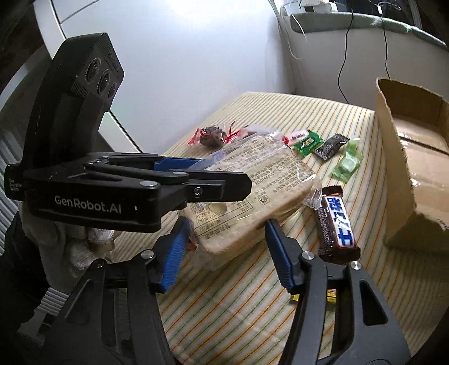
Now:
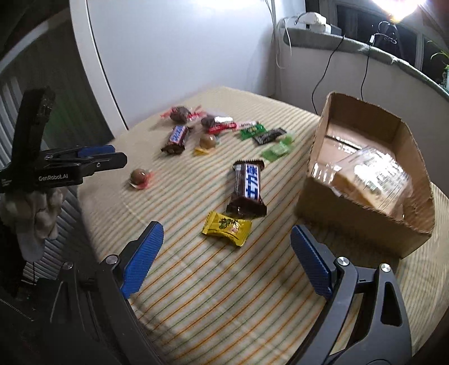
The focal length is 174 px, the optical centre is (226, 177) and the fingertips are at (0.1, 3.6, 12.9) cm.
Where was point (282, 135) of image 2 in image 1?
[345, 143]
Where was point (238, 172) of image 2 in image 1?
[321, 211]
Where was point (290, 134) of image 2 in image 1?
[351, 139]
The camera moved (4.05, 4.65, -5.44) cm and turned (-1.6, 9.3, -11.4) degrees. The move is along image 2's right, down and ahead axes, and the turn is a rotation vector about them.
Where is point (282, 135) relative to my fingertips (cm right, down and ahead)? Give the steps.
In image 1: (345, 143)
Lens distortion: too large to triangulate
Estimated depth ≈ 26.3 cm
Right of the camera ≈ 9.1 cm
Down from the camera ≈ -6.7 cm
Offset = (right, down, depth) − fingertips = (9.1, -6.7, 26.3) − (0.1, 3.6, 12.9) = (9.0, -10.3, 13.4) cm
Would the fingertips close on that exact spot? no
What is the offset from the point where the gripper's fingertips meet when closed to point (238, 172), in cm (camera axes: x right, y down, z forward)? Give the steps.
In image 1: (321, 211)
Lens distortion: too large to triangulate
Estimated depth ≈ 20.5 cm
Right of the camera = (x − centre x) × depth ÷ focal length = (238 − 226) × 20.5 ÷ 174 = 1.4 cm
Down from the camera = (y − centre y) × depth ÷ focal length = (172 − 177) × 20.5 ÷ 174 = -0.6 cm
Offset = (right, down, depth) − fingertips = (1.4, -0.6, 20.5) − (0.1, 3.6, 12.9) = (1.3, -4.2, 7.6) cm
Would the fingertips close on that exact spot? no
